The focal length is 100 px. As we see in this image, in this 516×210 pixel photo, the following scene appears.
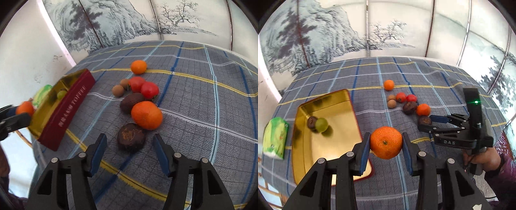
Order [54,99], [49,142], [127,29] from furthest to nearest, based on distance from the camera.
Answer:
[127,29], [54,99], [49,142]

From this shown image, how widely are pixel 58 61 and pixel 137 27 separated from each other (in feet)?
3.14

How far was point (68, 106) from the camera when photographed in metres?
0.20

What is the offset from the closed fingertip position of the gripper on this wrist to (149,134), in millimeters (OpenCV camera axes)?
(25, -2, 1)

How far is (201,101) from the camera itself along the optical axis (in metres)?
0.14

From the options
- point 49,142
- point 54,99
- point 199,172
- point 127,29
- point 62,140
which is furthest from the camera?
point 127,29

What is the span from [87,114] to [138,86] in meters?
0.12

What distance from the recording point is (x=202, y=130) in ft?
0.35

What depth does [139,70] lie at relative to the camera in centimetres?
21.9

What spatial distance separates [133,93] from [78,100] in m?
0.15

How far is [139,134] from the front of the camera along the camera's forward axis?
0.11 m

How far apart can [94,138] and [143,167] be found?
0.301 feet

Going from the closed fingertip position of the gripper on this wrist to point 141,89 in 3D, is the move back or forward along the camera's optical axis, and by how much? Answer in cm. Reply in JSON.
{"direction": "forward", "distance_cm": 3.2}

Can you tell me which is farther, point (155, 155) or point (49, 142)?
point (49, 142)

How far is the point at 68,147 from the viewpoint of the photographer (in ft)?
0.51

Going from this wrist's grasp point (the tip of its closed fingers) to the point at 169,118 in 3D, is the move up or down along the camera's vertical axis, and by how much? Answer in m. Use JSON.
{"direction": "up", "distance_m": 0.023}

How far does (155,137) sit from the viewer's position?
10.5 centimetres

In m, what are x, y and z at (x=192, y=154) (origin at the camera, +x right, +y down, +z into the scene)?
(0.077, 0.055, 0.095)

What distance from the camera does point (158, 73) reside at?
216 millimetres

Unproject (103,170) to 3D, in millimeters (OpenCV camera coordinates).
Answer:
(-35, 82, 113)

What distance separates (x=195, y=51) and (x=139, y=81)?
10.97 inches

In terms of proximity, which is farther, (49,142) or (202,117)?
(49,142)

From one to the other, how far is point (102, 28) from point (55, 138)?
0.80 metres

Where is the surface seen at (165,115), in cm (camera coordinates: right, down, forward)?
(5.4, 0.9, 14.2)

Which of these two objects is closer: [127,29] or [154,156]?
[154,156]

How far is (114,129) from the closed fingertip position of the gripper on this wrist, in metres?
0.03

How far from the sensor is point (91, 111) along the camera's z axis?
0.654 ft
